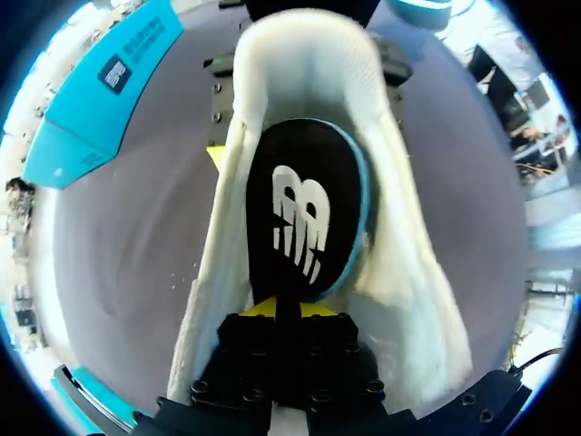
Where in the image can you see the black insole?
[304,209]

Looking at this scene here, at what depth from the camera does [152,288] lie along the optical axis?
14.6 cm

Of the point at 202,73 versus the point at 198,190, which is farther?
the point at 202,73

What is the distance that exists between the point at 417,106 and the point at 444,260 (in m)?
0.172

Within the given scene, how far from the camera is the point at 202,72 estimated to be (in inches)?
6.96

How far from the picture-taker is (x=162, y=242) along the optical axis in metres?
0.151

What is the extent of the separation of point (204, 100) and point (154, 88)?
12.7 cm

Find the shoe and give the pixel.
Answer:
(399, 273)

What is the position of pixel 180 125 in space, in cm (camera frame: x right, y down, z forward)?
(-11.9, -10.6, 16.6)

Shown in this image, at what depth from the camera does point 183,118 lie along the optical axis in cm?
16.7

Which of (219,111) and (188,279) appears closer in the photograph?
(219,111)

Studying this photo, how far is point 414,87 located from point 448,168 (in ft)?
0.380

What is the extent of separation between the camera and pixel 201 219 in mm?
152

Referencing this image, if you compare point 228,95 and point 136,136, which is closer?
point 228,95

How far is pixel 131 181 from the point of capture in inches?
6.39

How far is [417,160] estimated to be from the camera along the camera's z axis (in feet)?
0.489

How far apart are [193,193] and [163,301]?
10.8cm

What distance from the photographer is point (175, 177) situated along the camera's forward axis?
15.8 centimetres

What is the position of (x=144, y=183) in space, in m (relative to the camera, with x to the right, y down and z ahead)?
(-0.155, -0.042, 0.160)
